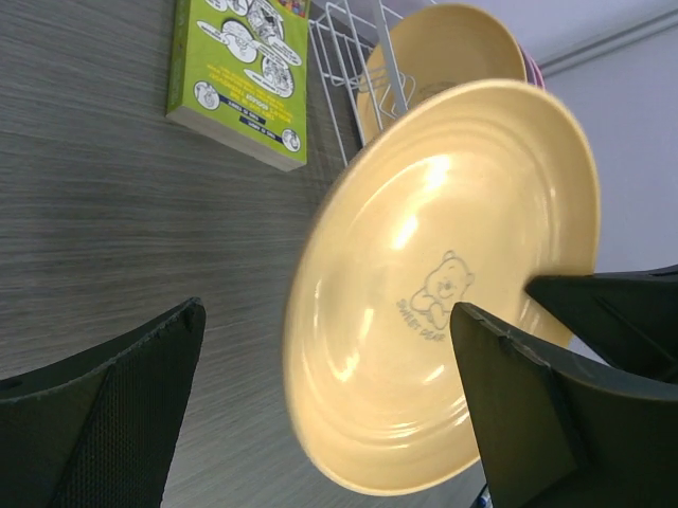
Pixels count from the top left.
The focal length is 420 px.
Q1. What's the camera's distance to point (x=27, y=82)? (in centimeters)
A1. Looks like 24 cm.

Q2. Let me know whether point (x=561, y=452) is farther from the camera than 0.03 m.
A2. Yes

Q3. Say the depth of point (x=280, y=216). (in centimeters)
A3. Depth: 39 cm.

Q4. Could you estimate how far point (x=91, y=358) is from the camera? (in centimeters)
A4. The camera is 9 cm from point (x=91, y=358).

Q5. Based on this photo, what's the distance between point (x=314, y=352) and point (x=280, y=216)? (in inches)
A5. Somewhere around 10 in.

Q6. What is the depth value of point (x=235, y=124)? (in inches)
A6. I'd say 13 in.

